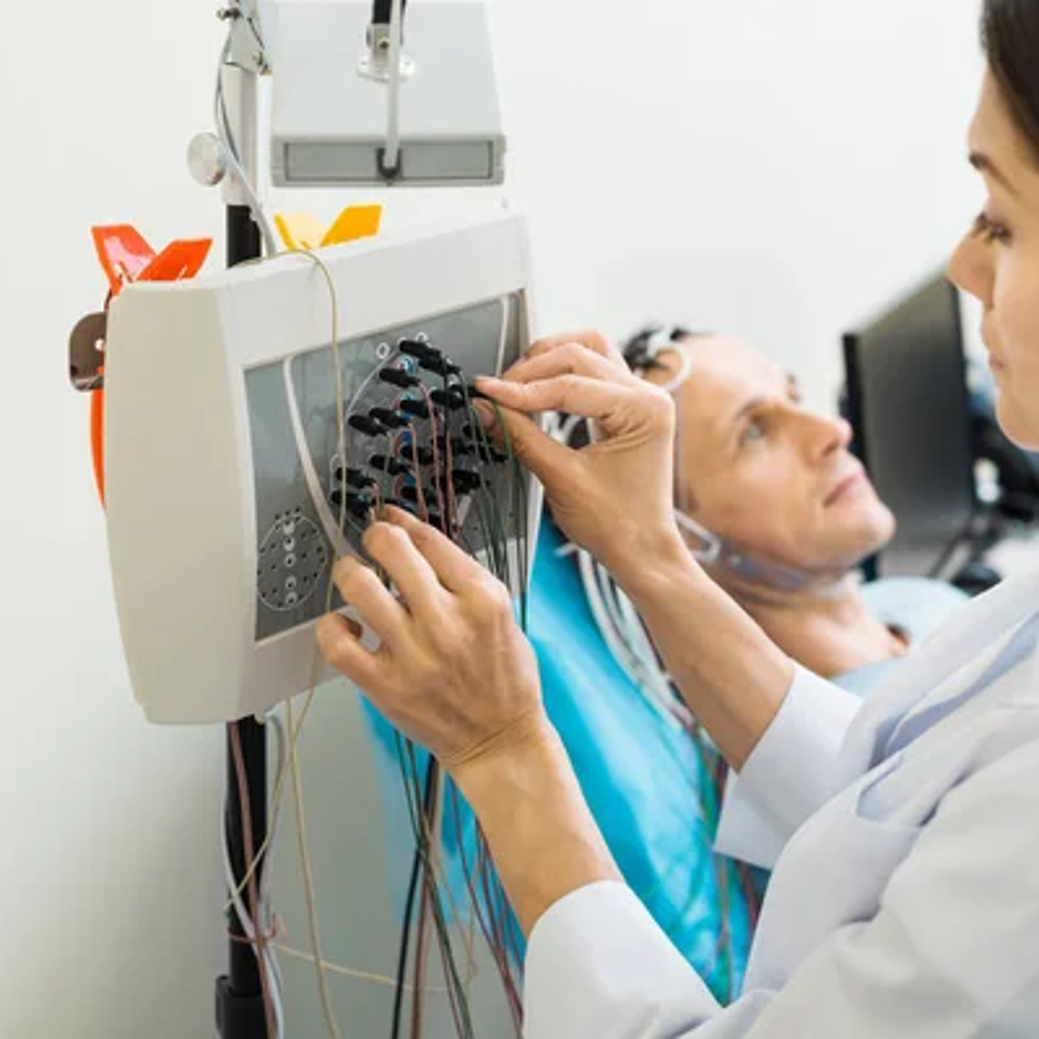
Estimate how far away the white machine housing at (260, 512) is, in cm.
106.5
